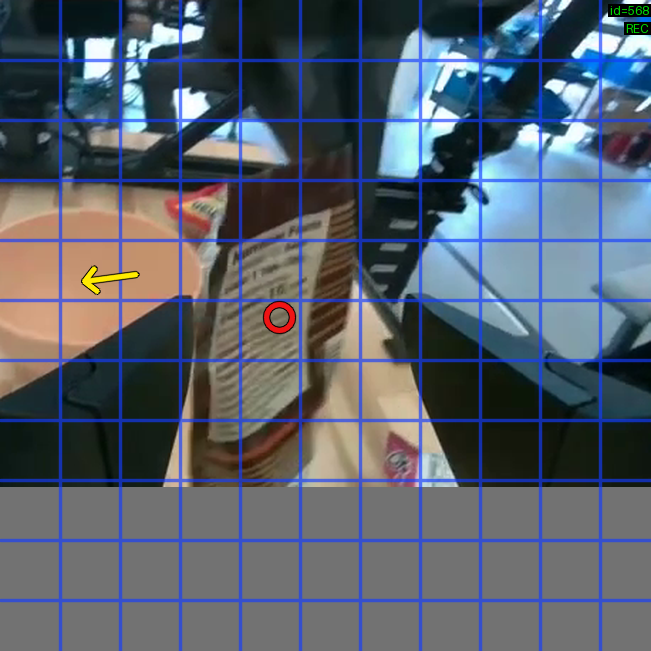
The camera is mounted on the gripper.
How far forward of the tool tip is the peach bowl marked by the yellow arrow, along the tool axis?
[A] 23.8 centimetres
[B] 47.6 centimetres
A

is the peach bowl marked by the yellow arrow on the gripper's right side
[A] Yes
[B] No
B

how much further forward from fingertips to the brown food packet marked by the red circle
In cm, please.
0.9 centimetres.

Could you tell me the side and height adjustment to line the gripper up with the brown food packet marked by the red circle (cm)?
0.6 centimetres to the left / 0.6 centimetres down.

